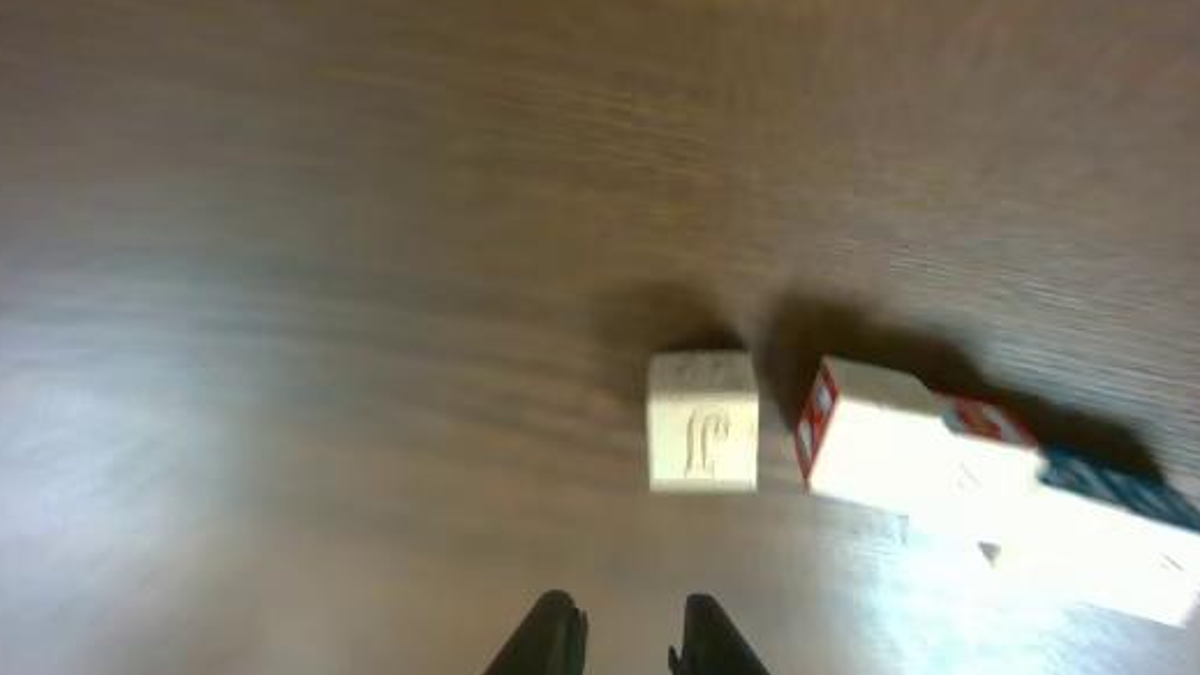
In reality, the block @ <701, 382> is 1.2 in wide.
Relative to the camera, the block @ <701, 382> sits at a depth of 8.4 in.
